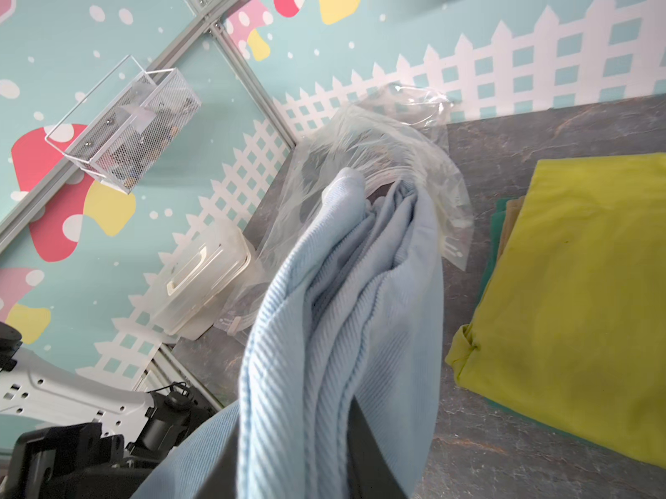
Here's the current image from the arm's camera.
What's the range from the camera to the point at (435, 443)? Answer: 14.9 inches
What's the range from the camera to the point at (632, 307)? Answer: 11.7 inches
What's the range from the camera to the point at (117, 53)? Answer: 22.1 inches
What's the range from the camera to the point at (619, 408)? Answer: 10.5 inches
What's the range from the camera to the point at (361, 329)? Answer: 3.6 inches
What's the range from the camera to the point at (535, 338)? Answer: 11.9 inches
